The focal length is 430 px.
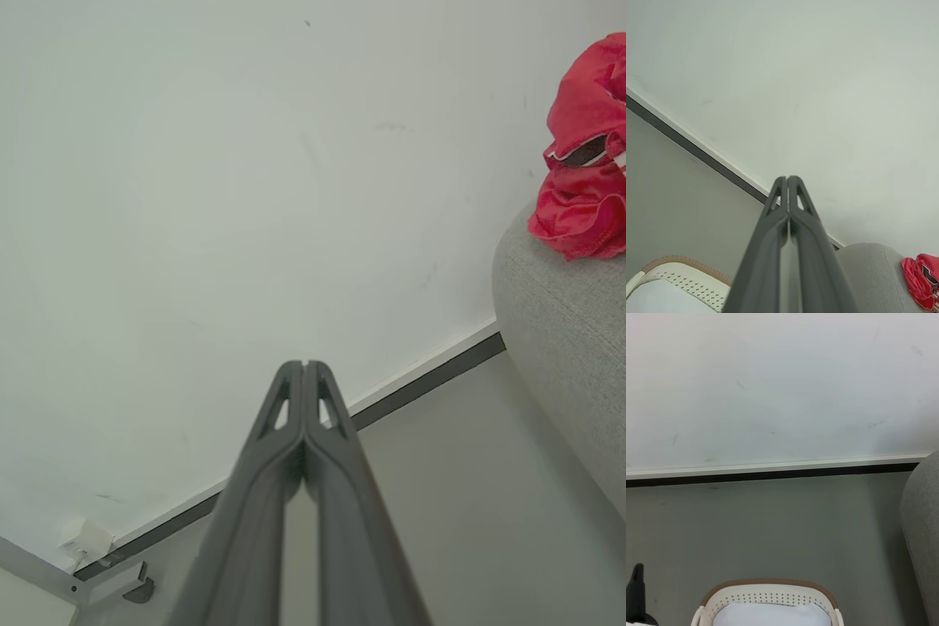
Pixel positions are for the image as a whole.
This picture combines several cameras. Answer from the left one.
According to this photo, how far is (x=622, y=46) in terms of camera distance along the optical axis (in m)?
0.301

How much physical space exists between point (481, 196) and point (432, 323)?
0.716ft

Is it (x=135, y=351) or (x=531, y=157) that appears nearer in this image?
(x=531, y=157)

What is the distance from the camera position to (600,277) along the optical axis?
0.288 m

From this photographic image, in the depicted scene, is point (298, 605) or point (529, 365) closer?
point (529, 365)

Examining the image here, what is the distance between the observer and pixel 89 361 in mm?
750

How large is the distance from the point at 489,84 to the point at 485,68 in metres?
0.020

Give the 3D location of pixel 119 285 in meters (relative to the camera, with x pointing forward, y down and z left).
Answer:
(0.687, -0.044, 0.318)

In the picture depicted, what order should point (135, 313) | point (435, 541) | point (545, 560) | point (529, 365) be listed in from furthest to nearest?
point (135, 313)
point (435, 541)
point (545, 560)
point (529, 365)

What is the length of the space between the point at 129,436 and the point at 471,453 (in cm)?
65.3

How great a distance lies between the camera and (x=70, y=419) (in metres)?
0.810

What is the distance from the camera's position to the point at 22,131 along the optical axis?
0.581 meters

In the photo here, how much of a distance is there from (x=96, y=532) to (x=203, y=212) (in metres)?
0.815

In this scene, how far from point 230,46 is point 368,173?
0.777 ft

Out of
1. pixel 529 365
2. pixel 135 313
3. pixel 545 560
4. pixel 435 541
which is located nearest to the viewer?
pixel 529 365

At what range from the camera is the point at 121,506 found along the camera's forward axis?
3.052 ft

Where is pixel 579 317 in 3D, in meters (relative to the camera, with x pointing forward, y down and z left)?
(0.295, 0.003, -0.186)

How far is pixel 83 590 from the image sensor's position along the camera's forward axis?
0.844 meters

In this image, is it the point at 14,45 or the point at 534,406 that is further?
the point at 534,406

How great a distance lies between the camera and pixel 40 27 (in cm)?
52.9

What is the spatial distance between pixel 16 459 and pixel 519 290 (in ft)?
3.300

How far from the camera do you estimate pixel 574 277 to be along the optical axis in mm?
309

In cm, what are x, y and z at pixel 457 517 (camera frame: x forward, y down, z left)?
(58.6, 29.6, -20.8)
